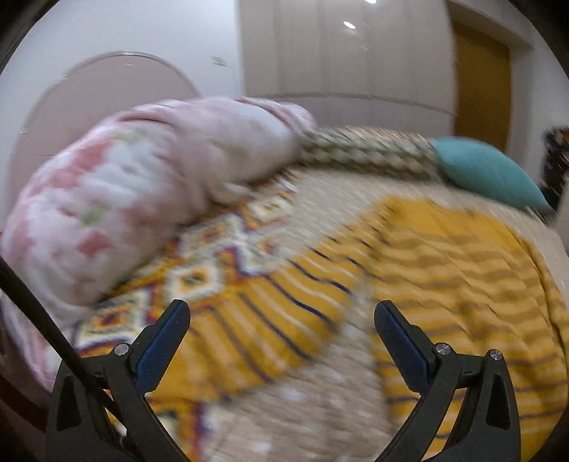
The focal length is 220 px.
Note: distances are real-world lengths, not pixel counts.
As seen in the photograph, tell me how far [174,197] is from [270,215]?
0.189 metres

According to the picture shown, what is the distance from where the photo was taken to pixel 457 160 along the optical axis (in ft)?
1.341

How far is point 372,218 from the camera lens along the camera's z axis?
34.4 cm

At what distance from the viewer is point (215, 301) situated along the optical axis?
0.872ft

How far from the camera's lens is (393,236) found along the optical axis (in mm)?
319

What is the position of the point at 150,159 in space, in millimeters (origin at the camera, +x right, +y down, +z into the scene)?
(-216, -128, 292)

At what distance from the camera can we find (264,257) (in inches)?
12.95

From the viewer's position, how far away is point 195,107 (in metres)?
0.346

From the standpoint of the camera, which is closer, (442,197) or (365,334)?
(365,334)

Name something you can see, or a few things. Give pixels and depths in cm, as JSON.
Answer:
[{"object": "diamond-patterned fleece", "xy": [213, 263], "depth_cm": 32.0}, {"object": "rolled pink floral blanket", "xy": [125, 199], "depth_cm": 26.0}]

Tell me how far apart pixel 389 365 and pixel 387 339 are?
124 mm

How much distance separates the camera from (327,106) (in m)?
1.812

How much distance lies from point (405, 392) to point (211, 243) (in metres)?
0.355

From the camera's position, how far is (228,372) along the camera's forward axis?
0.584ft

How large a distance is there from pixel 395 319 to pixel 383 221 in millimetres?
279

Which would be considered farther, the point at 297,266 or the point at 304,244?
the point at 304,244

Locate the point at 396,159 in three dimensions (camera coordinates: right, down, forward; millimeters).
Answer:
(304, -212, 504)
